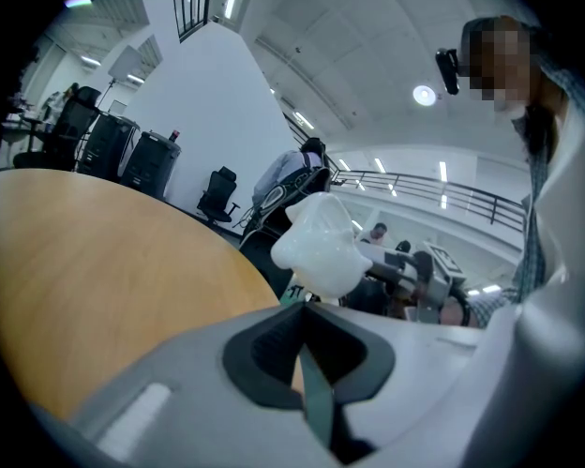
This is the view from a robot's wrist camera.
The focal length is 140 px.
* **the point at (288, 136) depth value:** 2.12 m
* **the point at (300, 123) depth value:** 4.64 m
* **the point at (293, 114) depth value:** 4.39 m
